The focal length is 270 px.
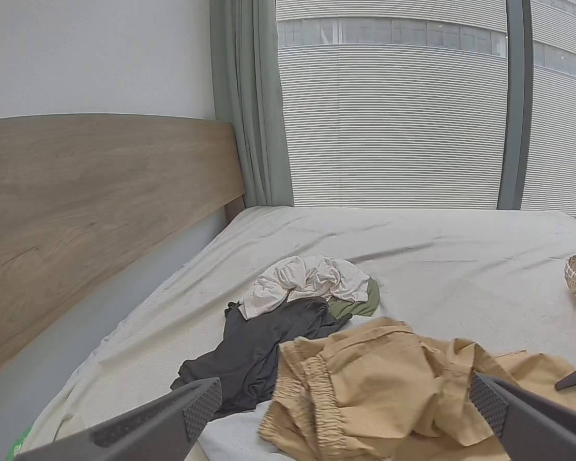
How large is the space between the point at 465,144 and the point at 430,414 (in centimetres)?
156.6

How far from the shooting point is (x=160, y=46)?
86.6cm

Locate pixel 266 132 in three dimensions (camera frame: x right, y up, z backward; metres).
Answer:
(-0.119, 0.501, -1.356)

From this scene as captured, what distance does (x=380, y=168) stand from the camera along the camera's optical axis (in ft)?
4.75

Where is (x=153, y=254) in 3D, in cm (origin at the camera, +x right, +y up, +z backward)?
(-41.8, -7.0, -80.1)

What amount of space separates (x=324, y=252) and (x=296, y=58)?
1143 mm

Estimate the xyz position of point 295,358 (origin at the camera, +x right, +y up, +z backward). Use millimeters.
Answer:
(6, -160, -315)

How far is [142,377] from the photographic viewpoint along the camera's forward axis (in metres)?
0.42

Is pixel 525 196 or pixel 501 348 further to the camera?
pixel 525 196

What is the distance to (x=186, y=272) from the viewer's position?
802 mm

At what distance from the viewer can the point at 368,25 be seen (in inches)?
48.30

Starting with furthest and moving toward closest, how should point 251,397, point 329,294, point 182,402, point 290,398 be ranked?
point 329,294
point 251,397
point 290,398
point 182,402

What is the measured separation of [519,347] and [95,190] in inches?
38.88

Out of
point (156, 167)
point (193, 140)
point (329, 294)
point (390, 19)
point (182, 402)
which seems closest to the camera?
point (182, 402)

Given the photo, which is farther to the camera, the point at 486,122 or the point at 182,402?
the point at 486,122

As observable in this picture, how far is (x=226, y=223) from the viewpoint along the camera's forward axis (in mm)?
1409

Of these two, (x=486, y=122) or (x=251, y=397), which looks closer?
(x=251, y=397)

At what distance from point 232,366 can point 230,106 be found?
1.31 metres

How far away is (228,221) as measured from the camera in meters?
1.44

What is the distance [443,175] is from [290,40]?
45.92 inches

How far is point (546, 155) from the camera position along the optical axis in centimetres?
112.4

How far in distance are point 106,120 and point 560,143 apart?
2167 mm

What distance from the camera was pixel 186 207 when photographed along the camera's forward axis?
0.97m
